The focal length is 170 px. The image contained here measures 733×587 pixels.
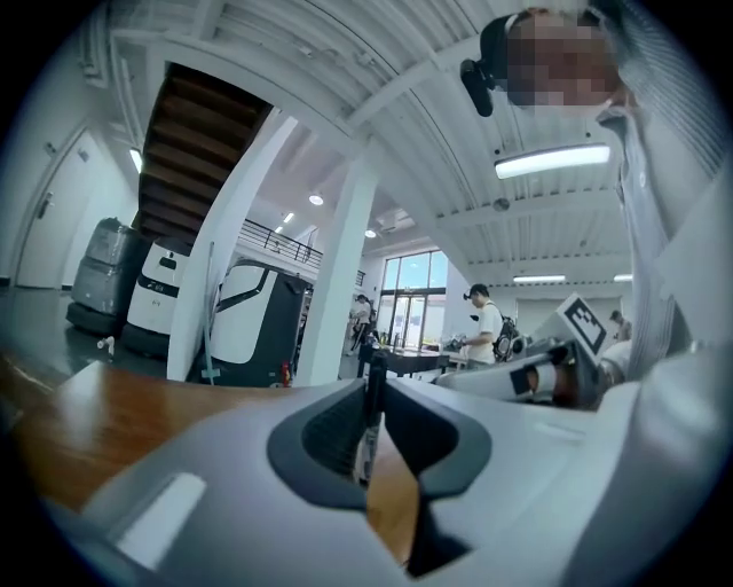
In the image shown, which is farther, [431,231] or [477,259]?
[477,259]

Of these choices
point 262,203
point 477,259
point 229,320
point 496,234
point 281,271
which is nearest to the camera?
point 229,320

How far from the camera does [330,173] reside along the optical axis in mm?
4622

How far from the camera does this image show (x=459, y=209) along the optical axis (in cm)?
214.0

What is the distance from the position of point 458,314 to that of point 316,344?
5319 mm

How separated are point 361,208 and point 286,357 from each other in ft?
4.374

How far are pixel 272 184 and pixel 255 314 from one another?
630.8 centimetres

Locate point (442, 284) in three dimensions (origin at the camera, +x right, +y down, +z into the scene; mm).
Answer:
(2697, -322, 6062)

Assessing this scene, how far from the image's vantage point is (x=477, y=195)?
181.3 centimetres

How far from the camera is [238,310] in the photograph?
1.073m

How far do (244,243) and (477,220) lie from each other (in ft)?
20.449

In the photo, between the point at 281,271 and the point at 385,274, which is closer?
the point at 281,271

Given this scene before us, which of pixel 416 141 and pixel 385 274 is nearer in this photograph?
pixel 416 141

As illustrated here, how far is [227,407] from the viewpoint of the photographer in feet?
1.024

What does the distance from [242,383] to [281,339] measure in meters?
0.438

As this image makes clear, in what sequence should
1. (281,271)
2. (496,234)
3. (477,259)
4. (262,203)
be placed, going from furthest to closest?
(262,203), (477,259), (496,234), (281,271)

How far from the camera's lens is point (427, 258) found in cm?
669.9

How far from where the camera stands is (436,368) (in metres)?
1.532

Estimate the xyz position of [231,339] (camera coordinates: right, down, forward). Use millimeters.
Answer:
(-978, 330, 1020)

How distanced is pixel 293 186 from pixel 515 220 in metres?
6.474

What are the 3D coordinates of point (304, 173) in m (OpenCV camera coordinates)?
(-2.112, -3.892, 4.747)

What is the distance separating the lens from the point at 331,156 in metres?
4.030

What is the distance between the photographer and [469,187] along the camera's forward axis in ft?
5.691
